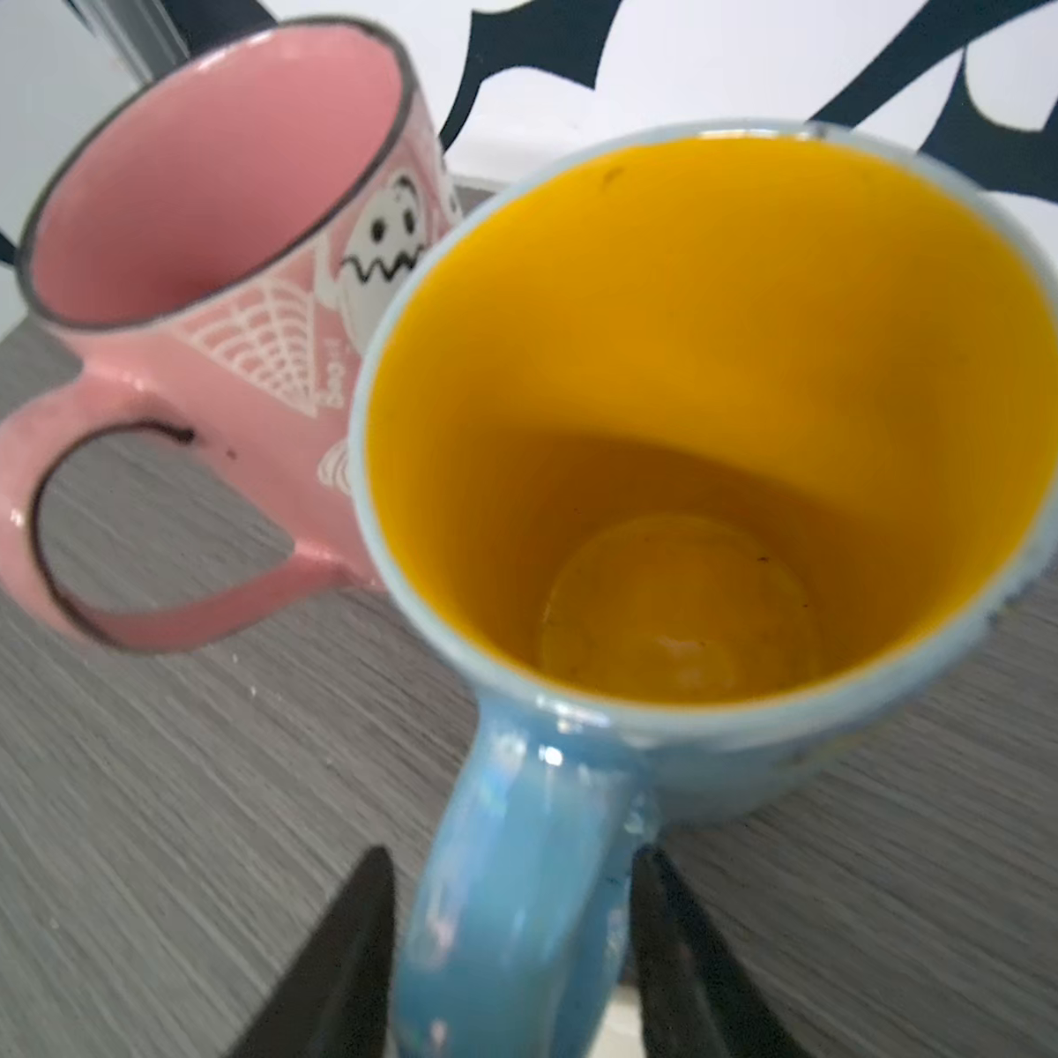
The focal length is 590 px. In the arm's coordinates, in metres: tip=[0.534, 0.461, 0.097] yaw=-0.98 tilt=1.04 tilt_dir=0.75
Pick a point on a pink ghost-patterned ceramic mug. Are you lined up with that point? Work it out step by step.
Pink ghost-patterned ceramic mug: pixel (156, 218)
Going straight down, the gripper lands at: (525, 872)
Error right in the image ≈ -0.071 m
Error up in the image ≈ 0.116 m
Image right, in the arm's axes = (cos(yaw), sin(yaw)) = (cos(-0.98), sin(-0.98)) = (0.557, -0.830)
Image up, in the arm's axes = (-sin(yaw), cos(yaw)) = (0.830, 0.557)
Move = error right * image right + error up * image up = -0.071 * (0.557, -0.830) + 0.116 * (0.830, 0.557) = (0.057, 0.124) m
Target = tip + move = (0.534, 0.461) + (0.057, 0.124) = (0.591, 0.585) m
Length of the move = sqrt(0.057^2 + 0.124^2) = 0.136 m
Lined up (within 0.02 m)? 0.136 >= 0.02, so no
